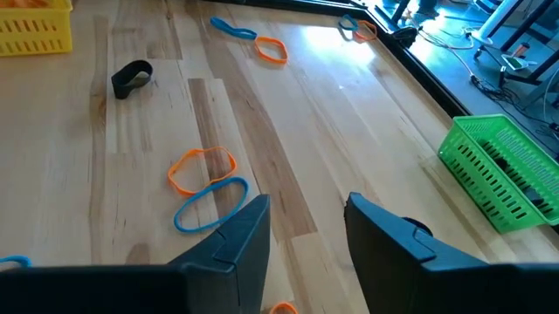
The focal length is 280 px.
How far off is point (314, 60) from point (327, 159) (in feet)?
0.690

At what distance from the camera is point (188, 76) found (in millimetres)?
357

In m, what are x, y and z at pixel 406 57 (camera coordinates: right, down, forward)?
(0.233, -0.191, 0.543)

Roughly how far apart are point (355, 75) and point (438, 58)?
2.857 m

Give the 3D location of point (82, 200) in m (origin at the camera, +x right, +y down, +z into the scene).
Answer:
(-0.164, 0.035, 0.227)

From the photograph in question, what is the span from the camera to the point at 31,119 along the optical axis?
0.260 metres

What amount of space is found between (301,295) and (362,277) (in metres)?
0.159

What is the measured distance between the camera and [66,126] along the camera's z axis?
26.5cm

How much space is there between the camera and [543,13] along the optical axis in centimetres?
300.4

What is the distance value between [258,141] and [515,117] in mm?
2945

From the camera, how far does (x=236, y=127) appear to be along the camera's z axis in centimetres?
32.4

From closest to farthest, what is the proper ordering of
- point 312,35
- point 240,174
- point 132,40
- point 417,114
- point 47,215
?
point 47,215
point 240,174
point 132,40
point 417,114
point 312,35

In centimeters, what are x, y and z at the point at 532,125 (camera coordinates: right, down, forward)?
(213.1, -27.0, 242.2)

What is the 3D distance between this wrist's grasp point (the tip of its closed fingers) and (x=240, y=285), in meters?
0.056

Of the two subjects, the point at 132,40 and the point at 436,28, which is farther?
the point at 436,28

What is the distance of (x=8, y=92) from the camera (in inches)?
10.68

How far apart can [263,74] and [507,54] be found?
12.134 ft

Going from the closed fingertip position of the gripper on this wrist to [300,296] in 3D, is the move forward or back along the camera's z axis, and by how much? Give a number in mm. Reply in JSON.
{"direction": "forward", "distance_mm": 117}

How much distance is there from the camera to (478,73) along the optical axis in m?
2.783

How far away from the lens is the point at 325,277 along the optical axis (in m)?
0.241

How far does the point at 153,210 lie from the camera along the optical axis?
237 millimetres

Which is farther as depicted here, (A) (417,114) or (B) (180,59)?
(A) (417,114)

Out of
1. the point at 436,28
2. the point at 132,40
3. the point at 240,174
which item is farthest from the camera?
the point at 436,28

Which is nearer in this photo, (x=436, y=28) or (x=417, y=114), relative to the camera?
(x=417, y=114)

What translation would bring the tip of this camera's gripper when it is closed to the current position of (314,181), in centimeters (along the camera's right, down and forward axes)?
(2.1, 0.9, 19.5)

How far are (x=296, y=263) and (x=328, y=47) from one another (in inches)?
15.75

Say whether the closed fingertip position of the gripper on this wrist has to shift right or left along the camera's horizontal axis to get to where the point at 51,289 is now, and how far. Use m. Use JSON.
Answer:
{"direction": "left", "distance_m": 0.039}
